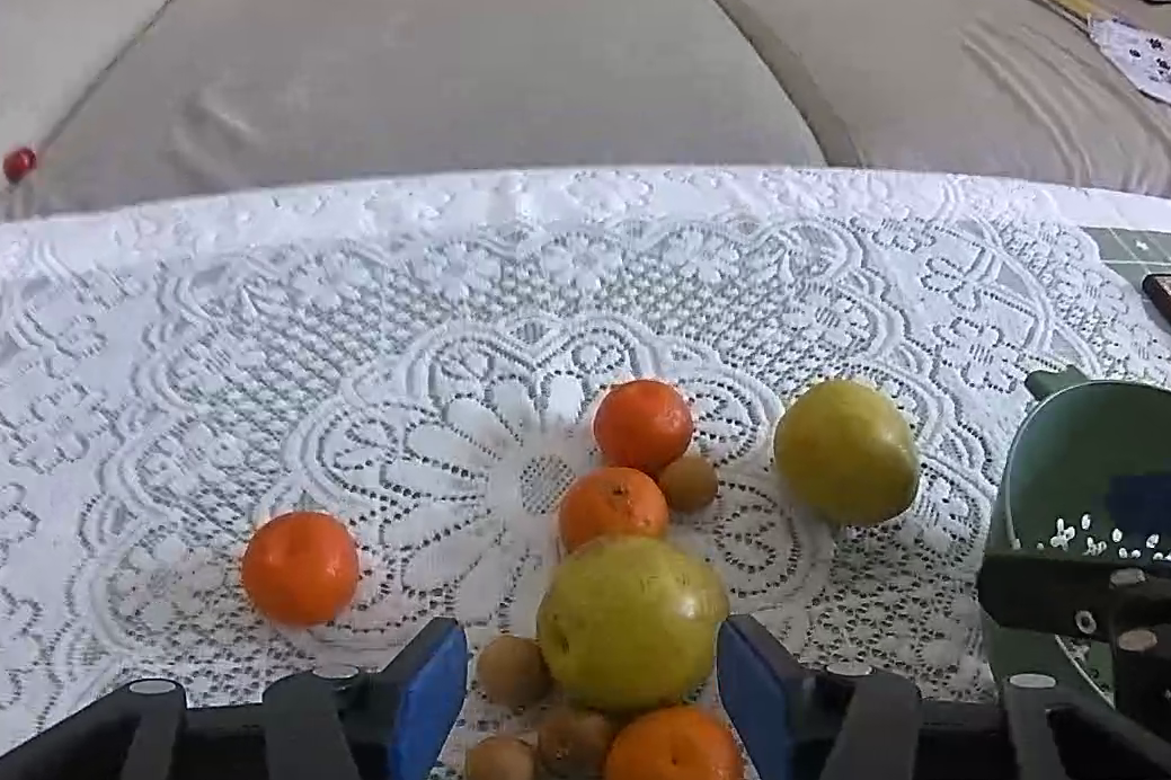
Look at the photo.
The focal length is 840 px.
Estimate the camera's range to the yellow fruit located at (845, 452). (in cm)
=> 34.1cm
open gripper how much for the yellow fruit located at (845, 452)? (in cm)
=> 6.1cm
Looking at this photo, what's the depth of the small brown fruit located at (514, 676)? (in cm)
=> 29.7cm
